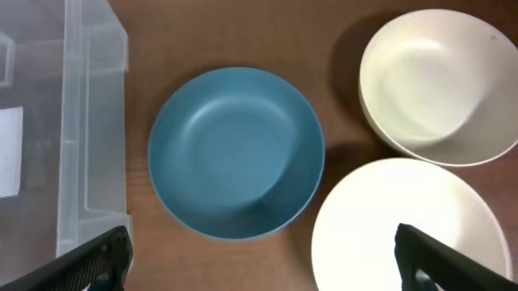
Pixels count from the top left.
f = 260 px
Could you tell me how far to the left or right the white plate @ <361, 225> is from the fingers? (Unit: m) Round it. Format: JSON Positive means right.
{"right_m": 0.13}

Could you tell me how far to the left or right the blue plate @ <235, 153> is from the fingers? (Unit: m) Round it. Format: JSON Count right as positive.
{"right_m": -0.03}

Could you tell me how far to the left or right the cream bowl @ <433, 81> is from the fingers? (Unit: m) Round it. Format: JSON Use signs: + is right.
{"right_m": 0.25}

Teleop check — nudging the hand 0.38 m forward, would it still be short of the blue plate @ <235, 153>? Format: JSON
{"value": false}

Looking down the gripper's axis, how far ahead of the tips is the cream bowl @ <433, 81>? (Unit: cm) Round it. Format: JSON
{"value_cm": 30}

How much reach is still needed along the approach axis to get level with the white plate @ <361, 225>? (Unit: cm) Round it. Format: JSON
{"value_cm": 18}

